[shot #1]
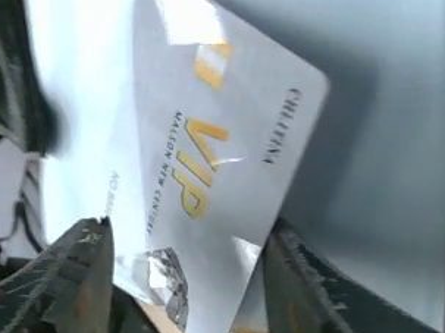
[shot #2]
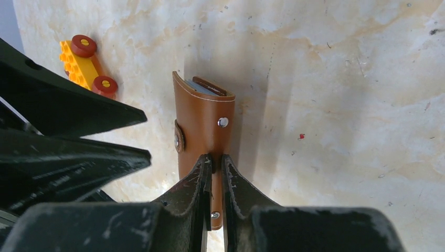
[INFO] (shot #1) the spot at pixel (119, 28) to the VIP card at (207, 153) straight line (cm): 3.9
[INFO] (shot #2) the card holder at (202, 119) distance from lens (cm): 14.4
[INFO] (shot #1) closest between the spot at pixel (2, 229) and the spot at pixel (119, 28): spot at pixel (119, 28)
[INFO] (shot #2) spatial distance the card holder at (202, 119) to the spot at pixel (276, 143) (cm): 5.8
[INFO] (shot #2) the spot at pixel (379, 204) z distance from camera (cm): 13.1
